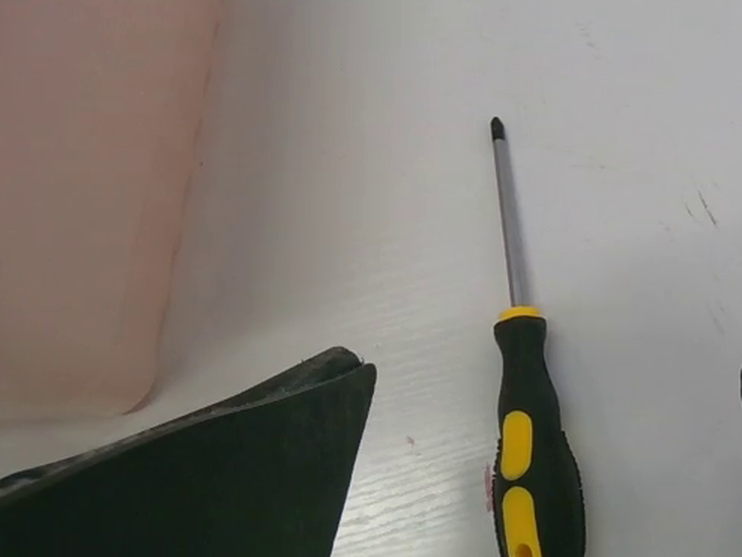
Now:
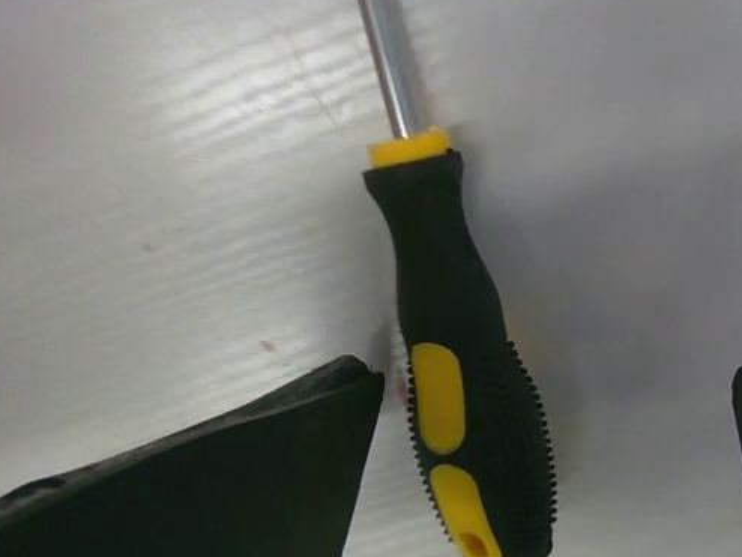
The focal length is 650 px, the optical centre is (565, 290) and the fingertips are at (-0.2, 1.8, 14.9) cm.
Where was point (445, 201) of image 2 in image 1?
[536, 341]
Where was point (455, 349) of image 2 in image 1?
[529, 412]
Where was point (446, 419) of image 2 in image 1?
[519, 454]
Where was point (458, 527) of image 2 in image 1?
[515, 540]
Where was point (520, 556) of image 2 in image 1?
out of view
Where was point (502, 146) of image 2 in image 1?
[573, 332]
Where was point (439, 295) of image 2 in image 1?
[525, 385]
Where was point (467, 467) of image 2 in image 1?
[528, 487]
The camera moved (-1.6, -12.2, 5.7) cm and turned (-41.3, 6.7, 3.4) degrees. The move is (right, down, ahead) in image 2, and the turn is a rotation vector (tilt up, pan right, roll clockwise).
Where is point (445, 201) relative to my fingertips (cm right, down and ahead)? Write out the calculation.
Match in image 1: (536, 341)
Lens distortion: small
Without the rotation = (536, 341) rotated by (41.3, -6.7, -3.4) degrees = (425, -195)
Disparity in y = -195 - 201 = -396 px
Pixels from centre = -195 - 290 = -485 px
Depth = (focal length * move down - pixels from centre * move ahead) / disparity = (650 * (-12.2) - (-485) * 5.7) / (-396) = (-7930 - (-2764.5)) / (-396) = -5165.5 / (-396) = 13.0 cm
Right of the camera = (x - centre x) * depth / focal length = (445 - 565) * 13.0 / 650 = -2.4 cm
Down from the camera = (y - centre y) * depth / focal length = (201 - 290) * 13.0 / 650 = -1.8 cm
From the fingertips = (right, down, depth) - fingertips = (-2.4, -1.8, 13.0) - (-0.2, 1.8, 14.9) = (-2.2, -3.6, -1.9) cm
Between the fingers? no
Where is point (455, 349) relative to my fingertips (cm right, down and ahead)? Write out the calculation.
Match in image 1: (529, 412)
Lens distortion: small
Without the rotation = (529, 412) rotated by (41.3, -6.7, -3.4) degrees = (430, -93)
Disparity in y = -93 - 349 = -442 px
Pixels from centre = -93 - 290 = -383 px
Depth = (focal length * move down - pixels from centre * move ahead) / disparity = (650 * (-12.2) - (-383) * 5.7) / (-442) = (-7930 - (-2183.1)) / (-442) = -5746.9 / (-442) = 13.0 cm
Right of the camera = (x - centre x) * depth / focal length = (455 - 565) * 13.0 / 650 = -2.2 cm
Down from the camera = (y - centre y) * depth / focal length = (349 - 290) * 13.0 / 650 = 1.2 cm
From the fingertips = (right, down, depth) - fingertips = (-2.2, 1.2, 13.0) - (-0.2, 1.8, 14.9) = (-2.0, -0.6, -1.9) cm
Between the fingers? no
